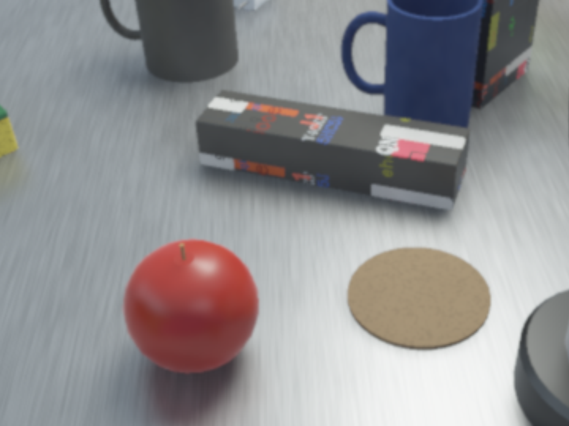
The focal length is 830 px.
Q: What's the range from the camera to the mug near (424, 51) in inches? Number only.
A: 24.7
Q: the coaster near (419, 298) further than 8.3 in from cam
A: Yes
Q: Can you tell me which is farther away, the surface at (263, 29) or the surface at (114, 259)?
A: surface at (263, 29)
Q: What distance is the surface at (218, 362) from the camera at in inches? Number only.
A: 18.5
Q: the depth at the surface at (169, 71) in inches? Number only.
A: 30.3
Q: Tell me how far into the scene the surface at (424, 313) sits, measured from the camera. (Unit: inches) Number only.
A: 20.4
